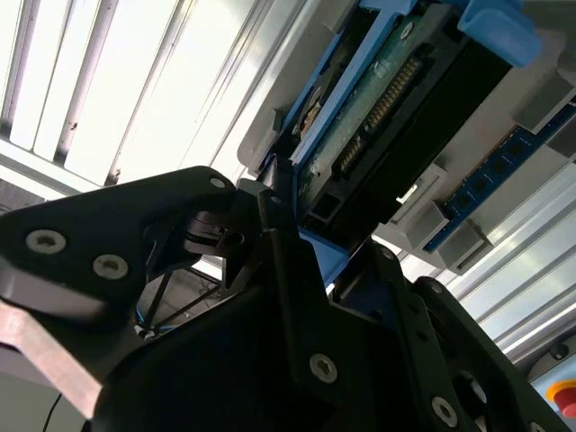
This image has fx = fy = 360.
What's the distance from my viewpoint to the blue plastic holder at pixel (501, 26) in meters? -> 0.084 m from the camera.
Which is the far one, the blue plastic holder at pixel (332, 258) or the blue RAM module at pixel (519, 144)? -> My answer is the blue RAM module.
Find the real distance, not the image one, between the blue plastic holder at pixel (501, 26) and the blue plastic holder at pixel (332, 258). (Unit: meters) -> roughly 0.078 m
